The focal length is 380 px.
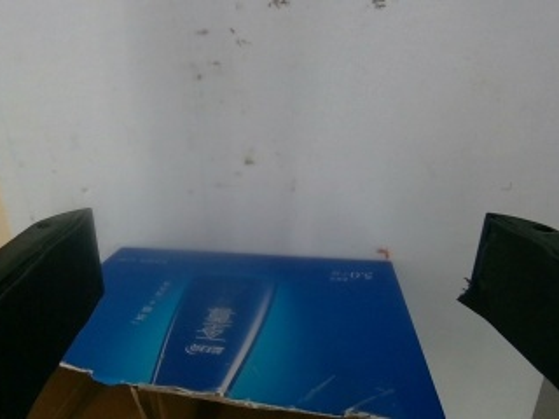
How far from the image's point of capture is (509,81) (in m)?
0.274

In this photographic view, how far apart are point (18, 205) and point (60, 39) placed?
0.534 feet

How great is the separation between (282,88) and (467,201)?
16.7 centimetres

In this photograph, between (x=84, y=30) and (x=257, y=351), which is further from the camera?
(x=84, y=30)

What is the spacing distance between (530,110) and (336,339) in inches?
8.24

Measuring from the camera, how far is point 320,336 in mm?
231

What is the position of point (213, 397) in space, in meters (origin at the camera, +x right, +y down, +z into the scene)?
(-0.033, 0.093, 0.185)

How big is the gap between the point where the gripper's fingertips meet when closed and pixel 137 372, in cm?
13.7

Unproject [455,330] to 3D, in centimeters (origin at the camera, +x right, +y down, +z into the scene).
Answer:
(15.3, 10.7, 34.6)

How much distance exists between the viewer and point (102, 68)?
0.292m

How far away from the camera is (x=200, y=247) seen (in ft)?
1.112

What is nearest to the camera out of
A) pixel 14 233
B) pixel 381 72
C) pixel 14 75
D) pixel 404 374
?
pixel 404 374

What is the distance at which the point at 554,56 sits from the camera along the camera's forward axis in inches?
10.51

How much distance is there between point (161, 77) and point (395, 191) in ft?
0.670

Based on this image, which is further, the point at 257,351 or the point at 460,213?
the point at 460,213

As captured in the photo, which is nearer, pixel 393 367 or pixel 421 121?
pixel 393 367

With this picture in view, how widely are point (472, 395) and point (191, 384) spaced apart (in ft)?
0.981

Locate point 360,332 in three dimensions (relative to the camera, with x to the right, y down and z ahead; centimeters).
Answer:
(4.9, 7.5, 23.6)

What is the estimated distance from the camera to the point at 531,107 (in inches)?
10.97

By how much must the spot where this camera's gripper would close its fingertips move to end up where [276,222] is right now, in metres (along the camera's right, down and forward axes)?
(-0.003, 0.004, 0.210)

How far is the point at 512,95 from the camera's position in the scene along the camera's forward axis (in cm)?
27.7

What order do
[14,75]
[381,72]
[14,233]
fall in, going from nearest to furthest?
[381,72] → [14,75] → [14,233]

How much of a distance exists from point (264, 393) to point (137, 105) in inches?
9.27

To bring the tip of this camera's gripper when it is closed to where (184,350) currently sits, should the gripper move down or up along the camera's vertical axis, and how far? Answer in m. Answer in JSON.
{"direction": "down", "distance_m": 0.074}

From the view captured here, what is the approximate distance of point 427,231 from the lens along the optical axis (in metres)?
0.316

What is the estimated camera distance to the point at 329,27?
0.270 metres

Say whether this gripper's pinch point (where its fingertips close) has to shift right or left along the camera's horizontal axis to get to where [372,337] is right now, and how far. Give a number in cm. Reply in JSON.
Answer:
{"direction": "right", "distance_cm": 5.6}
